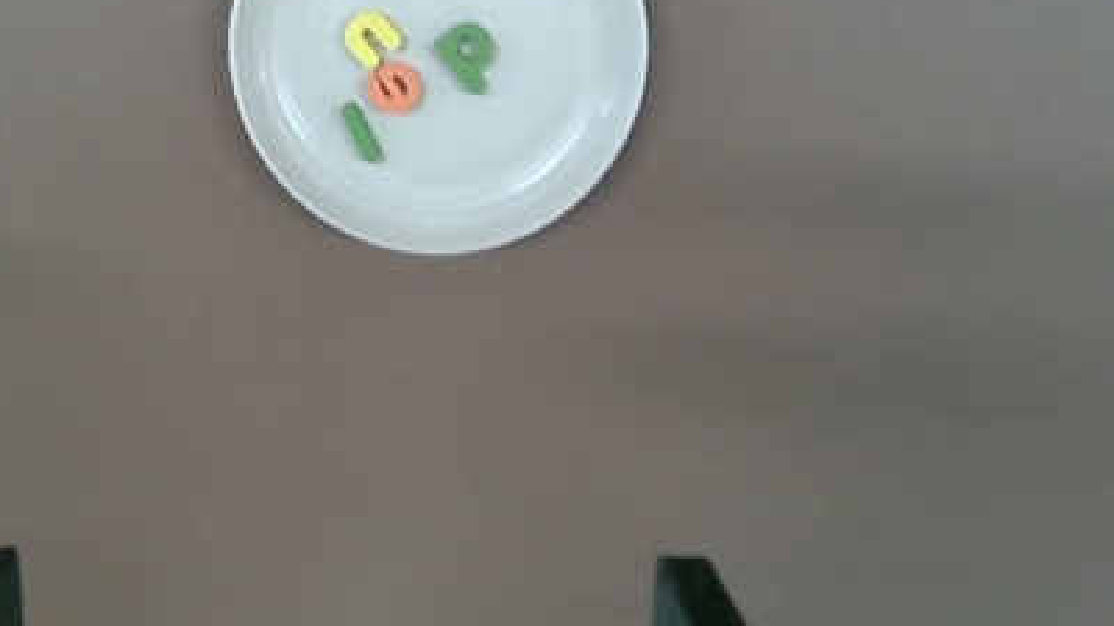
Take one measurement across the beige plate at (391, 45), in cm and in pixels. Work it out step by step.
Actual span ≈ 19.8 cm
Opposite edges: (229, 45), (647, 45)
Apparent span = 647 - 229 = 418 px
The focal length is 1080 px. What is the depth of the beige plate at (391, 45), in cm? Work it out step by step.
Distance = focal length · actual span / apparent span = 1080 · 19.8 / 418 = 51.2 cm
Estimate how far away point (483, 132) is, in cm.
54.0
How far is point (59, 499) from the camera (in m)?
0.61
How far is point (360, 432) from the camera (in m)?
0.59
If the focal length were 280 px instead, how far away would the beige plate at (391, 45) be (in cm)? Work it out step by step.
Distance = focal length · actual span / apparent span = 280 · 19.8 / 418 = 13.3 cm
